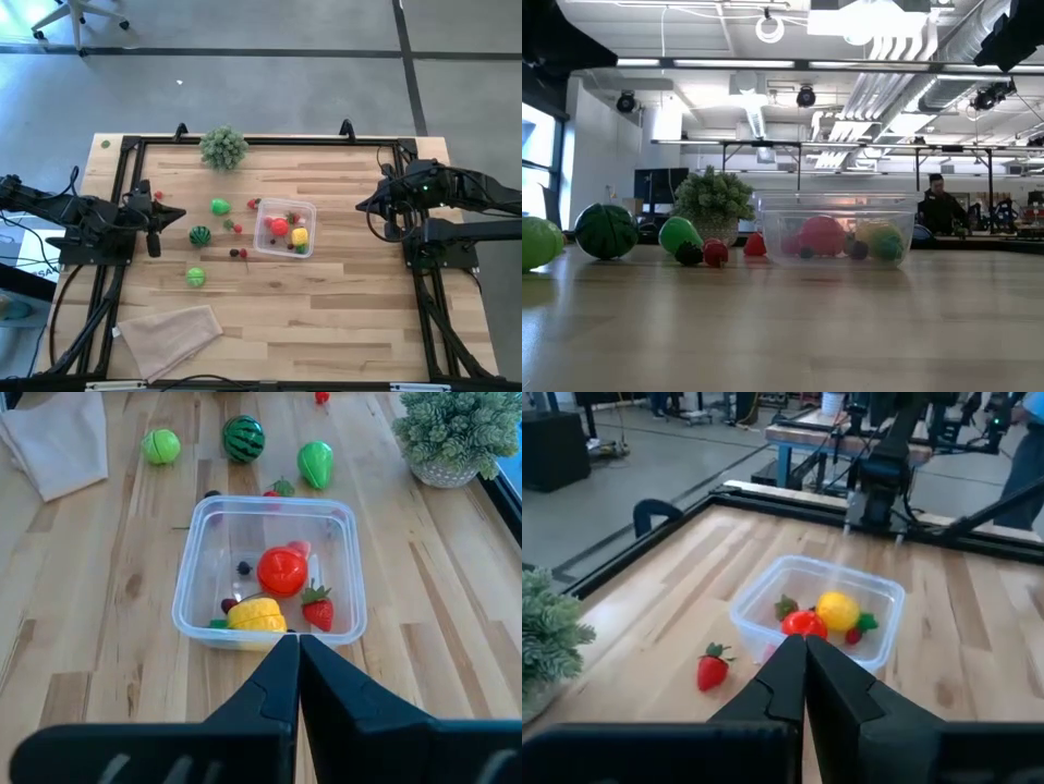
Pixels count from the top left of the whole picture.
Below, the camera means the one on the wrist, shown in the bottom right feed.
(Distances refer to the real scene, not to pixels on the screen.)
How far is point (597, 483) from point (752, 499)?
3039 millimetres

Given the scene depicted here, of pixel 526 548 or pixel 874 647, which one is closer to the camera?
pixel 874 647

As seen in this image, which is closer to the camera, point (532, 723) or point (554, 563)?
point (532, 723)

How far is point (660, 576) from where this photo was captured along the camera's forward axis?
541mm

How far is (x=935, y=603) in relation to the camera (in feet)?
1.786

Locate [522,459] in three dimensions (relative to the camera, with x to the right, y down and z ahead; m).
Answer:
(-2.141, -1.059, 2.844)

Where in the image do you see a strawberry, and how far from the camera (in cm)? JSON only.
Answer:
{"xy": [712, 669], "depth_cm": 36.3}

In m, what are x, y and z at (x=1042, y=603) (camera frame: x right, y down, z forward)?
(0.421, 0.026, 0.572)

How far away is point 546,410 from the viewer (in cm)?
321.5

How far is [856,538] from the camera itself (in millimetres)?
720

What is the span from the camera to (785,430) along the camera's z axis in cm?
176.1

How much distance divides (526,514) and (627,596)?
9.185 ft

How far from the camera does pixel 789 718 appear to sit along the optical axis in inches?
2.30

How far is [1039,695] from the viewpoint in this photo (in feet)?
1.320

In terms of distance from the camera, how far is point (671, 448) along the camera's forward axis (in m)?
4.308

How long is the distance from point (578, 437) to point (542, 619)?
3.604 metres

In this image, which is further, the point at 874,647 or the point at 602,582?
the point at 602,582

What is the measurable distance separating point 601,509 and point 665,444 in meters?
1.980
